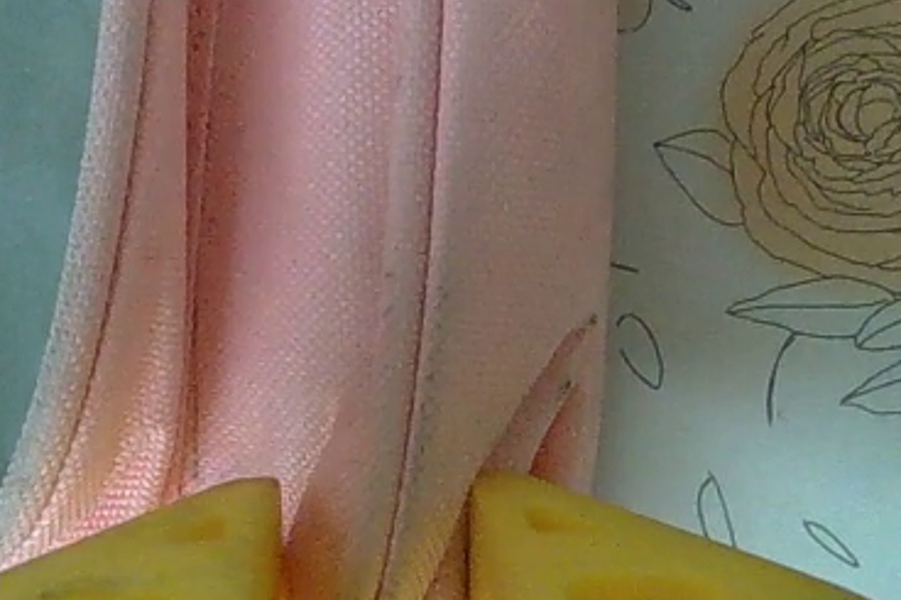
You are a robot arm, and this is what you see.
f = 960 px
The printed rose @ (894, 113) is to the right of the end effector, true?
yes
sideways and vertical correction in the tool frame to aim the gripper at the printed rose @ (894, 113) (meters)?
right: 0.066 m and up: 0.027 m
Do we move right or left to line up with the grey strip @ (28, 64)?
left
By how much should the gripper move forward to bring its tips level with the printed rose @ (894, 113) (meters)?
0.040 m
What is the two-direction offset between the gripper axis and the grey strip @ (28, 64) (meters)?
left: 0.038 m and up: 0.037 m
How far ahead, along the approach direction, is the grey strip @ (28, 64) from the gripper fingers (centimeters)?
3.0 cm
